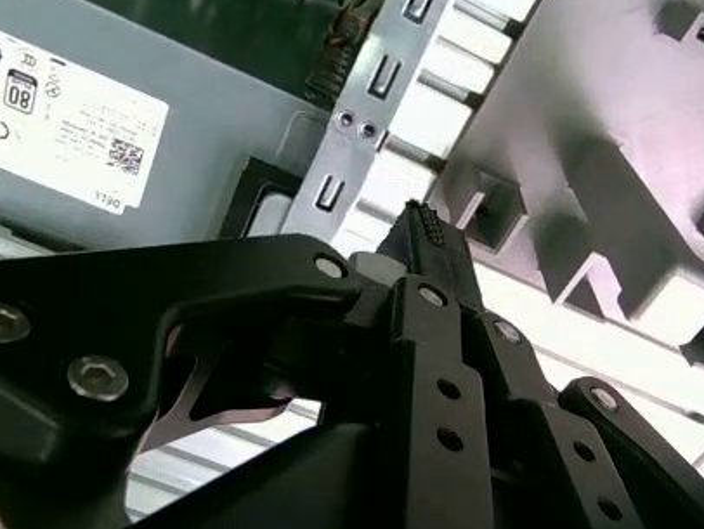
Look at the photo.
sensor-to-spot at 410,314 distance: 11.3 centimetres.
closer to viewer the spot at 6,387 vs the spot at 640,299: The spot at 6,387.
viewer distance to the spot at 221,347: 10.8 centimetres.
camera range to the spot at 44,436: 7.1 centimetres.
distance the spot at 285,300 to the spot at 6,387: 4.6 centimetres.
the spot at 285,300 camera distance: 10.9 centimetres.
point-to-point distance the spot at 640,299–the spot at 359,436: 19.2 centimetres.
